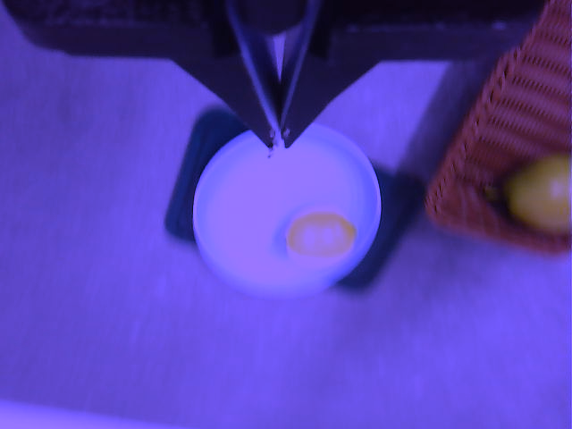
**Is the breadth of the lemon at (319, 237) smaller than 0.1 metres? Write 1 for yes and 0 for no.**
1

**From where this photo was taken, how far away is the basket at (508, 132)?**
0.42 metres

